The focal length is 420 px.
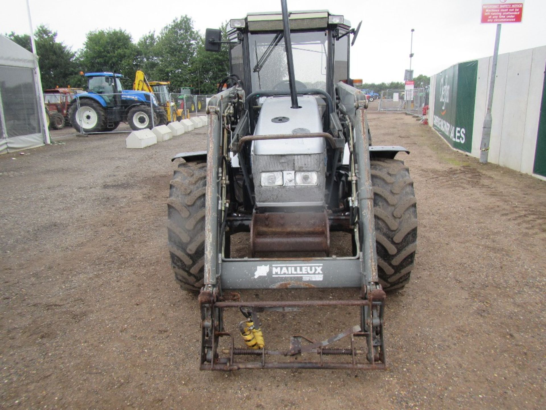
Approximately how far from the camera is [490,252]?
470 centimetres

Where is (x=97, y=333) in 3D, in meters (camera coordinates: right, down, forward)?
(-1.40, 1.03, 3.35)

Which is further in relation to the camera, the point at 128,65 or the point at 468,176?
the point at 128,65

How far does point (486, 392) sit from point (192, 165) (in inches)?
114

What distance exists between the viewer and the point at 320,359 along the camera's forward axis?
8.54 feet

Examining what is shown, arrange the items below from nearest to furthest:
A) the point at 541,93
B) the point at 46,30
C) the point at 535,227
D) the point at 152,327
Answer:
the point at 152,327, the point at 535,227, the point at 541,93, the point at 46,30

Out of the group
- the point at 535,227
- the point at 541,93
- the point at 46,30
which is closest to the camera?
the point at 535,227

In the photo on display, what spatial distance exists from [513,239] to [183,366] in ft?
13.7

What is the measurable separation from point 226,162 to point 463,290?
8.09ft

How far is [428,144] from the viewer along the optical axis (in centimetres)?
1408

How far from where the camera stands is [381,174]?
11.7ft

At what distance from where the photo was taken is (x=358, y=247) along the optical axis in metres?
3.08

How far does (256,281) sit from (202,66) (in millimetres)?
49828

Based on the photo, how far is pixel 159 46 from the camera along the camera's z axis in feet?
192

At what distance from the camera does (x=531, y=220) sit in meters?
5.73

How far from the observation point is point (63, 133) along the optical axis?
63.2 feet

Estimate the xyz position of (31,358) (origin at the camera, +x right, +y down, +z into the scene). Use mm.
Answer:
(-1760, 1118, 3045)

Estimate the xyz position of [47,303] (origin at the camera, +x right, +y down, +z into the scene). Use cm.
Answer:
(-209, 91, 387)

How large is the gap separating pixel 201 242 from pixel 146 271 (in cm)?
141

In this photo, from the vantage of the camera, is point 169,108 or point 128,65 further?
point 128,65

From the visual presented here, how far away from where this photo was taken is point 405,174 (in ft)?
12.0

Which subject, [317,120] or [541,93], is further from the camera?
[541,93]

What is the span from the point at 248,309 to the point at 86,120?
18.3 metres
